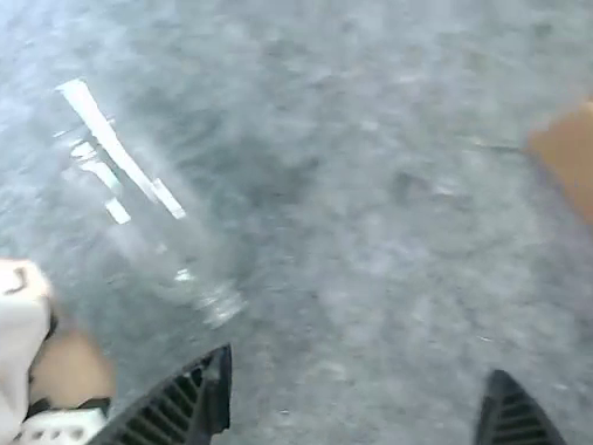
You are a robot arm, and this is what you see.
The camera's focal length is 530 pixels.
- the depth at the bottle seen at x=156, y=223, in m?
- 0.241 m.
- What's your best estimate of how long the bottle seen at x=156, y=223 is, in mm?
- 133 mm.
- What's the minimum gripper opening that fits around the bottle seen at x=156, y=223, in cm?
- 4.2 cm.
